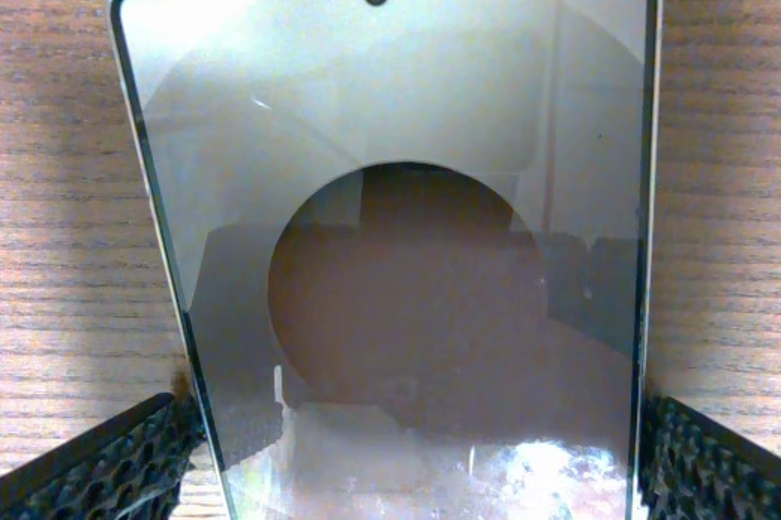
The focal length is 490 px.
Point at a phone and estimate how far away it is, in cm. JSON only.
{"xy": [393, 128], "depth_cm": 7.4}
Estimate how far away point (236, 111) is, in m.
0.074
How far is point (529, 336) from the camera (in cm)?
8.5
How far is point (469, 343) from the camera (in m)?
0.085
